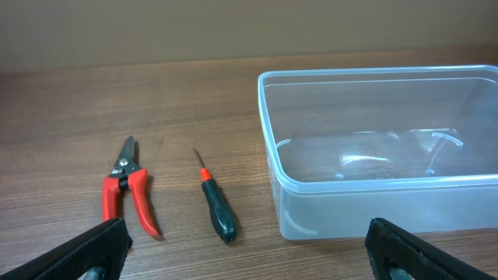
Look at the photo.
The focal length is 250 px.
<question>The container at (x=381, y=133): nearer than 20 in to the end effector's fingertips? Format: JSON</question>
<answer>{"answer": true}</answer>
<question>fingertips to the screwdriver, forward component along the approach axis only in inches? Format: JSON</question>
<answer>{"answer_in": 4.6}</answer>
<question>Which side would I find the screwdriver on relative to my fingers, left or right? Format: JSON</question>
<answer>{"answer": "left"}</answer>
